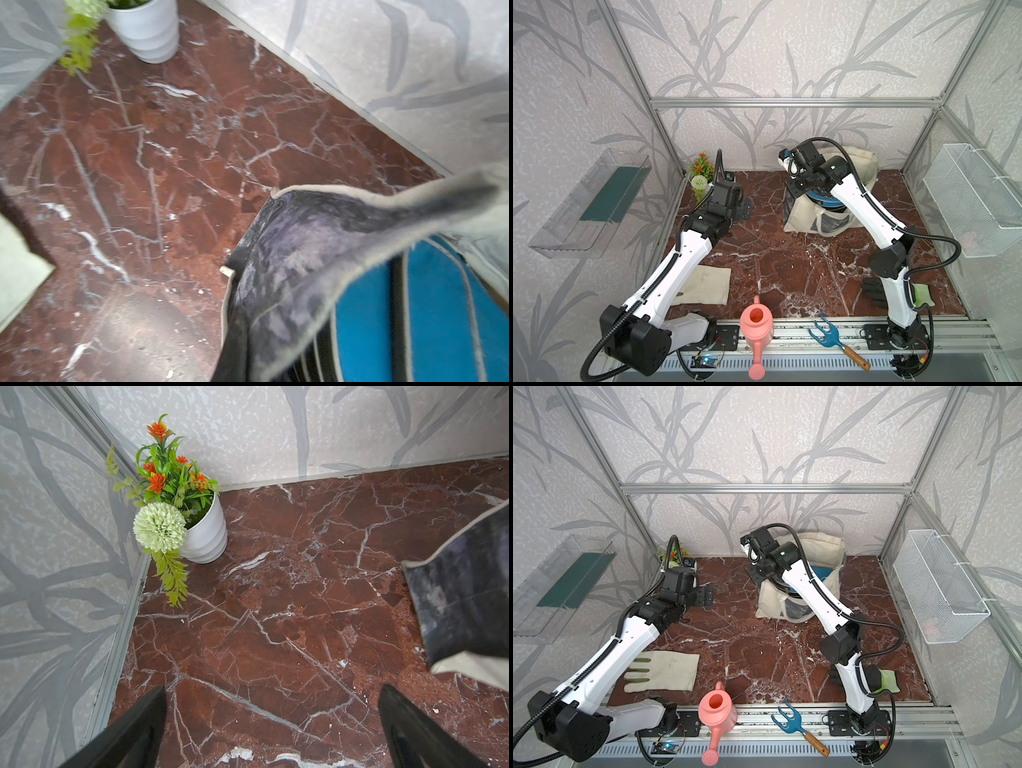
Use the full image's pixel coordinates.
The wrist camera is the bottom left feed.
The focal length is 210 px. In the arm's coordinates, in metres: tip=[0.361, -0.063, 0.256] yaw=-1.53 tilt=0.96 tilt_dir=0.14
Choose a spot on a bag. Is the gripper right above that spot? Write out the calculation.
Bag: at (503, 591)
Spot straight below the gripper: (294, 697)
Offset right in the image ≈ 0.211 m
Offset up in the image ≈ 0.082 m
Image right, in the arm's axes = (cos(yaw), sin(yaw)) = (cos(-1.53), sin(-1.53)) = (0.041, -0.999)
Image up, in the arm's axes = (-sin(yaw), cos(yaw)) = (0.999, 0.041)
Move = offset right × image right + offset up × image up = 0.211 × (0.041, -0.999) + 0.082 × (0.999, 0.041) = (0.091, -0.207) m
Goal = tip + move = (0.361, -0.063) + (0.091, -0.207) = (0.452, -0.270) m
Length of the move = √(0.091² + (-0.207)²) = 0.226 m
Lined up (within 0.02 m)? 0.226 ≥ 0.02, so no
